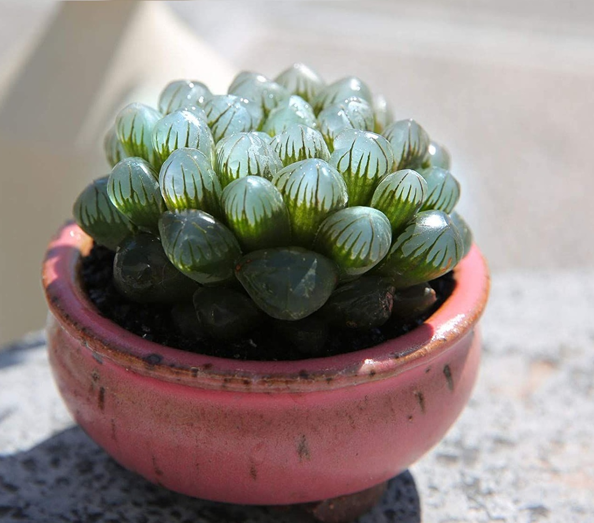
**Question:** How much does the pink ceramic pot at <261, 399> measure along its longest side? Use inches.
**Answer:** It's about 2.9 inches long.

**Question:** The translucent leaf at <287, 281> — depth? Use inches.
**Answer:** Its depth is about 7.8 inches.

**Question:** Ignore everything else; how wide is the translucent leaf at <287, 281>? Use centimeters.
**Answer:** Around 1.7 centimeters across.

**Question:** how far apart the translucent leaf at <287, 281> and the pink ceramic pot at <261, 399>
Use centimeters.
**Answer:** Best guess: 2.2 centimeters.

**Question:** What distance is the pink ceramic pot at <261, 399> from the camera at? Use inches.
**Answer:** Roughly 8.0 inches from the viewpoint.

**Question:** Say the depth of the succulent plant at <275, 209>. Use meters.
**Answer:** Around 0.201 meters.

